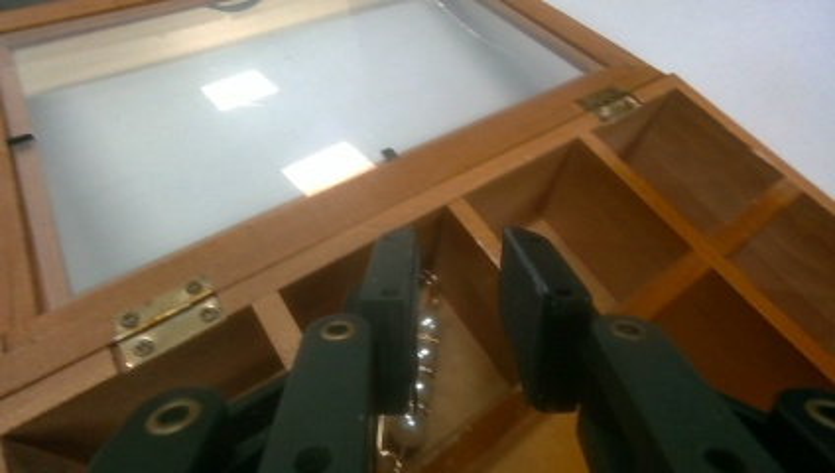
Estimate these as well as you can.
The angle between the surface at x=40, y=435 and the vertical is 8 degrees.
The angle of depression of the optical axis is 60 degrees.
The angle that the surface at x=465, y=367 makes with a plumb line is 88 degrees.
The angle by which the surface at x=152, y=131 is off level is 0 degrees.
